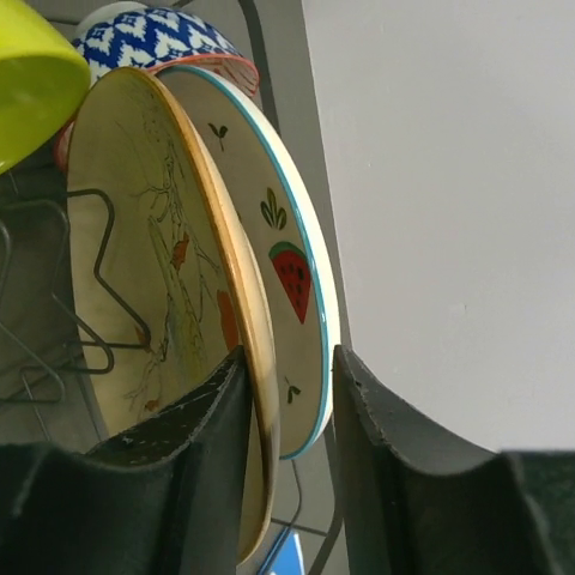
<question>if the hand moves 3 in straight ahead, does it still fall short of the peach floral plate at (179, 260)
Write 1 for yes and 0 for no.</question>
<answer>0</answer>
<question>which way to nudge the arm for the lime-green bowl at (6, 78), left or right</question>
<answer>left</answer>
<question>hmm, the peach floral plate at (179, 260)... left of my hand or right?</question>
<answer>left</answer>
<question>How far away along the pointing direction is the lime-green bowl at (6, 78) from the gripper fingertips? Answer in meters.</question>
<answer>0.098 m</answer>
